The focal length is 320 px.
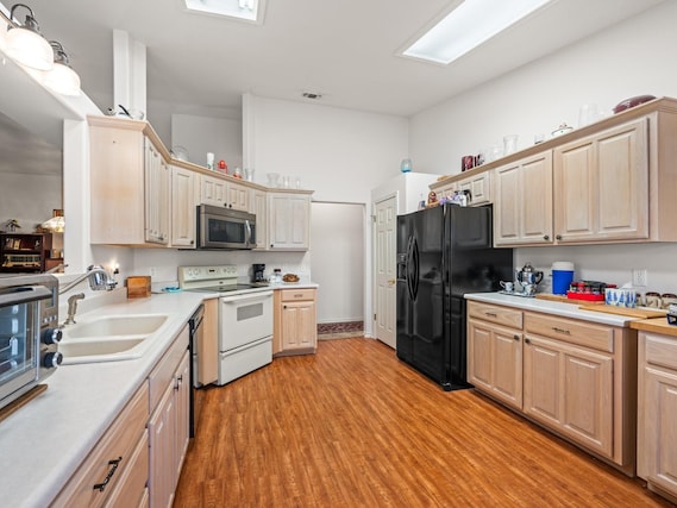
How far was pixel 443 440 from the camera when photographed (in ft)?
7.36

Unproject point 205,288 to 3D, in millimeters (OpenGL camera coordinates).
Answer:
(-1516, -390, -3534)

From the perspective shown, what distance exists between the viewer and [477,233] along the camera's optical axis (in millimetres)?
3195

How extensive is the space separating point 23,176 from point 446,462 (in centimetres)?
489

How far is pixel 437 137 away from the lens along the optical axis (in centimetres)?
458

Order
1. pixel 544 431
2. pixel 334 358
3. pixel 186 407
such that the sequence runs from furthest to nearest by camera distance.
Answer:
pixel 334 358
pixel 544 431
pixel 186 407

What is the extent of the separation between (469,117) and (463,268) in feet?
7.01

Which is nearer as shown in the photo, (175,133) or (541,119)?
(541,119)

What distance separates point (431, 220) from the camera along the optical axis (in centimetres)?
324

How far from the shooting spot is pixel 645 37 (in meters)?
2.53

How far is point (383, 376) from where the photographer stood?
337cm

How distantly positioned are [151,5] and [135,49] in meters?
0.64

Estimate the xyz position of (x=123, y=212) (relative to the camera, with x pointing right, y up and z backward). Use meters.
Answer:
(-1.60, 0.31, -2.29)

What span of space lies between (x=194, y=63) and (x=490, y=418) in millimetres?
4404

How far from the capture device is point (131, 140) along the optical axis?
2305 millimetres

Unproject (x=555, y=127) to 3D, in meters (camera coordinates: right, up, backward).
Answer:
(2.04, 1.20, -3.14)

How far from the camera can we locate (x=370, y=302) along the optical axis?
492 cm

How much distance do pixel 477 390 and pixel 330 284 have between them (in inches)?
122

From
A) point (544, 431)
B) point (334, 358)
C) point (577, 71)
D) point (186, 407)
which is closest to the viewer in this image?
point (186, 407)

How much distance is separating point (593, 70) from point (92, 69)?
197 inches

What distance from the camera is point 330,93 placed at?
167 inches

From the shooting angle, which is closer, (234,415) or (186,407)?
(186,407)

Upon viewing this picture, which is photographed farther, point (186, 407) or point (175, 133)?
point (175, 133)
